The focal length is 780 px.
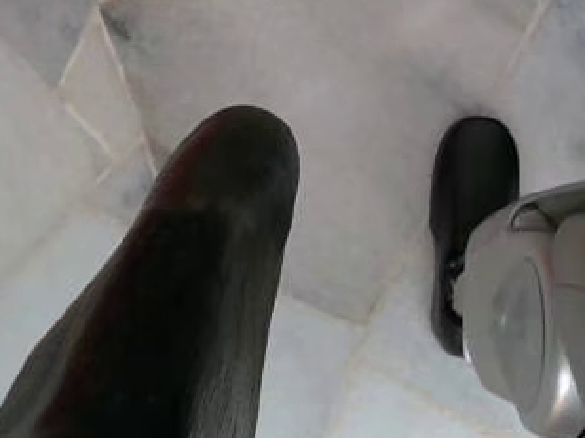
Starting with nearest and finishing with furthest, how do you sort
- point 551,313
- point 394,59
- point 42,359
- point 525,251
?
point 42,359, point 551,313, point 525,251, point 394,59

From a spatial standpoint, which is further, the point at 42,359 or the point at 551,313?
the point at 551,313

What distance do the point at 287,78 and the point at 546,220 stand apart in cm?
38.9

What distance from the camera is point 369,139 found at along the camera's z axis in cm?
64.7

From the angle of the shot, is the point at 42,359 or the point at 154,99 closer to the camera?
the point at 42,359

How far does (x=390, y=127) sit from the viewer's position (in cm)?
64.3

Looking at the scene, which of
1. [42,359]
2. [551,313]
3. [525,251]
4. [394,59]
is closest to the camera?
[42,359]

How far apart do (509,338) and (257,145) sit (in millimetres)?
259

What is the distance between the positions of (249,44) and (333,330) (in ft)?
0.828

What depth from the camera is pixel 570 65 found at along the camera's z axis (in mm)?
613

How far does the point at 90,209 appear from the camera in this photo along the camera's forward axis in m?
0.690

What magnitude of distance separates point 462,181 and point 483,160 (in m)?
0.024

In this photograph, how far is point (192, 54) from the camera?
656mm

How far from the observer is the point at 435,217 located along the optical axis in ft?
2.096

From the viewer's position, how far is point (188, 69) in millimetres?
659

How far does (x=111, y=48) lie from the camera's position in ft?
2.182

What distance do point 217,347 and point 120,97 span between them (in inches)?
24.72

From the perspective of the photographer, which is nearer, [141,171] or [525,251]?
[525,251]

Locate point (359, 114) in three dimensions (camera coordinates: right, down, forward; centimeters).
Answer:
(5.7, -8.8, 64.5)

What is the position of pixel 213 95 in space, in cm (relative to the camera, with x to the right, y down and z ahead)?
(-6.5, -10.5, 65.9)

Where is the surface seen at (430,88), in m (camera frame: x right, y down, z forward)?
(0.115, -0.109, 0.633)

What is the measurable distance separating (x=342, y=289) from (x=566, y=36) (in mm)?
285

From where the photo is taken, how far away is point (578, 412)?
0.882 feet
